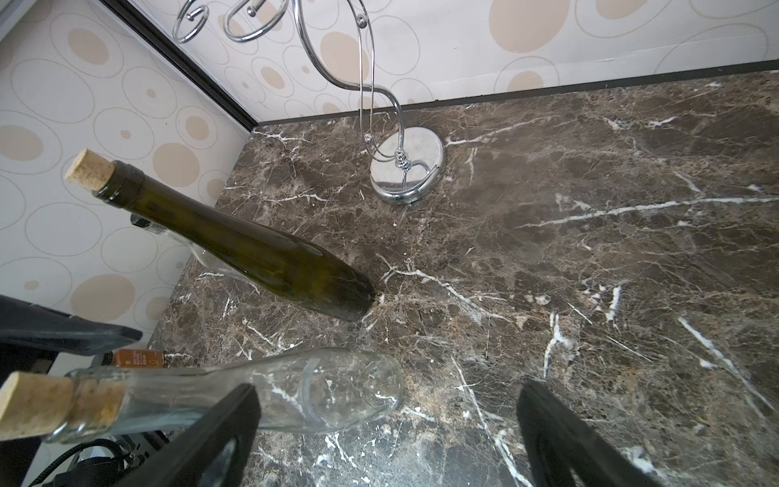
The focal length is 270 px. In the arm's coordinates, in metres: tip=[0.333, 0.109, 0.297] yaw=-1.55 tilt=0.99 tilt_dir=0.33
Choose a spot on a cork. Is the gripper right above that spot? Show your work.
Cork: pixel (90, 171)
Spot straight below the gripper: (488, 389)
Error right in the picture: about -0.181 m
Error up in the picture: about 0.113 m
Picture right, in the arm's axes = (cos(yaw), sin(yaw)) = (cos(-1.55), sin(-1.55)) = (0.021, -1.000)
Picture up, in the arm's axes = (-sin(yaw), cos(yaw)) = (1.000, 0.021)
Move = error right * picture right + error up * picture up = -0.181 * (0.021, -1.000) + 0.113 * (1.000, 0.021) = (0.109, 0.183) m
New position = tip + move = (0.333, 0.109) + (0.109, 0.183) = (0.442, 0.292) m
Length of the move = sqrt(0.109^2 + 0.183^2) = 0.213 m
Lined up (within 0.02 m)? 0.213 >= 0.02, so no
